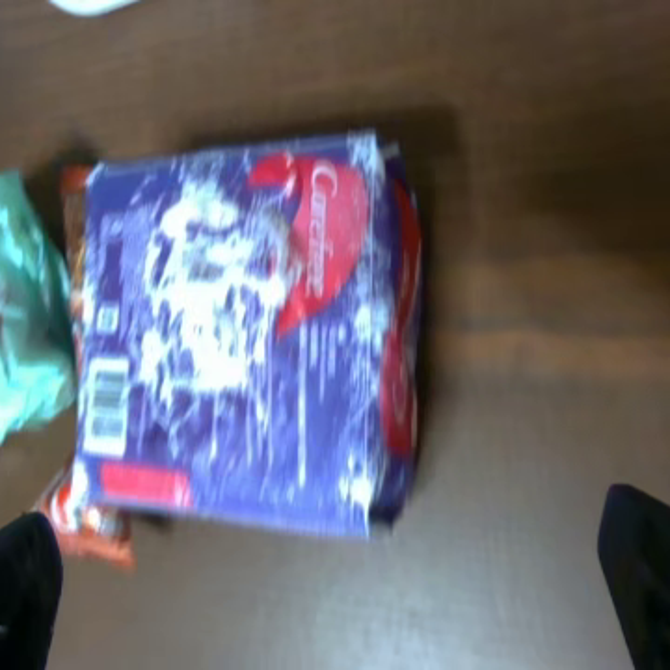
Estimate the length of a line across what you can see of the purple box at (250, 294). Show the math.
Physical size ≈ 12.2 cm
Edge pixels: (243, 522), (256, 146)
Size in pixels = √((256 - 243)² + (522 - 146)²) = 376 px
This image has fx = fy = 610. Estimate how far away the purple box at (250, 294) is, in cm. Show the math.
Distance = focal length · physical size / size in pixels = 610 · 12.2 / 376 = 19.8 cm
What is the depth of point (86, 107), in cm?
30.1
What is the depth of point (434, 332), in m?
0.227
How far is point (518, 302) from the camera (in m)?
0.216
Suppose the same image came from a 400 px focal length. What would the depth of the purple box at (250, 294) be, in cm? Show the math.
Distance = focal length · physical size / size in pixels = 400 · 12.2 / 376 = 13.0 cm
